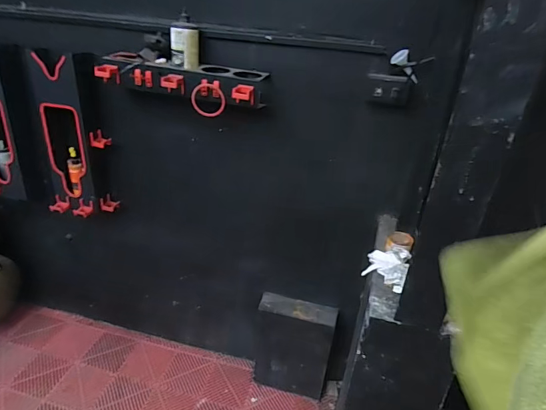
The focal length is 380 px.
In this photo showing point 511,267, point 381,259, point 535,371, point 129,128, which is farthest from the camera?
point 129,128

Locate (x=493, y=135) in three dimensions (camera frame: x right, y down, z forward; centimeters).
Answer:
(35.9, -11.4, 61.4)

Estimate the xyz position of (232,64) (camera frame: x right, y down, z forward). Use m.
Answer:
(-0.129, -0.451, 1.206)

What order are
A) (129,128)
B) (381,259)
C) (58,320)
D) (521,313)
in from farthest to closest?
1. (58,320)
2. (129,128)
3. (381,259)
4. (521,313)

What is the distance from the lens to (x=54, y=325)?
1.776 meters

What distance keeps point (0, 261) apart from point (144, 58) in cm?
110.9

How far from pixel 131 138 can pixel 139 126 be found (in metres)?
0.058

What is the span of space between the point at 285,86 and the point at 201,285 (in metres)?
0.945

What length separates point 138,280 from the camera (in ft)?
5.662

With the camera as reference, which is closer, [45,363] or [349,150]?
[349,150]

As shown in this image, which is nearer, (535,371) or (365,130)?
(535,371)

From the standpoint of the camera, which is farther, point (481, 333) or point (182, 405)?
point (182, 405)

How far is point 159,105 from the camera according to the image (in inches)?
53.49

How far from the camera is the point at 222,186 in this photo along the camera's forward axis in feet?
4.975

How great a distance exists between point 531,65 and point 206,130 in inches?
42.09

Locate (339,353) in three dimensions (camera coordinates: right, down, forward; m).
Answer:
(0.268, 0.596, 1.507)

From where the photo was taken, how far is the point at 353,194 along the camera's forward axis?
50.59 inches

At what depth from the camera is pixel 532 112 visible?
1015 mm

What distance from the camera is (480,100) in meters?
0.595

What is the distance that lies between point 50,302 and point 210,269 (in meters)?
0.851

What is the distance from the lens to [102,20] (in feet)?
4.228

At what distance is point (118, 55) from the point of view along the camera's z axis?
1.200 meters

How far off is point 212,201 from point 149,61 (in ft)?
1.925
